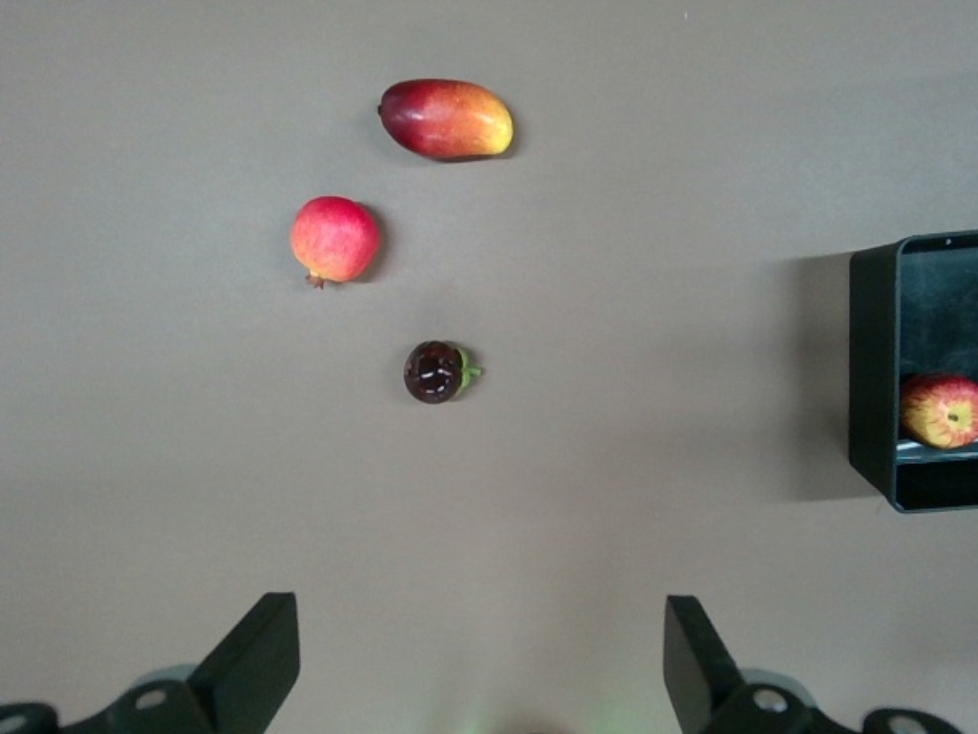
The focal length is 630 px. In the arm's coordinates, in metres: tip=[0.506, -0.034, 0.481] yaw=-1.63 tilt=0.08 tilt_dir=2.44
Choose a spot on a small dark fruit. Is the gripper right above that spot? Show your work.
Small dark fruit: pixel (438, 369)
Spot straight below the gripper: (533, 380)
Offset right in the picture ≈ -0.088 m
Offset up in the picture ≈ 0.019 m
Picture right, in the arm's axes = (cos(yaw), sin(yaw)) = (cos(-1.63), sin(-1.63)) = (-0.059, -0.998)
Picture up, in the arm's axes = (-sin(yaw), cos(yaw)) = (0.998, -0.059)
Move = offset right × picture right + offset up × picture up = -0.088 × (-0.059, -0.998) + 0.019 × (0.998, -0.059) = (0.024, 0.087) m
Goal = tip + move = (0.506, -0.034) + (0.024, 0.087) = (0.530, 0.053) m
Length of the move = √(0.024² + 0.087²) = 0.090 m
Lined up (within 0.02 m)? 0.090 ≥ 0.02, so no
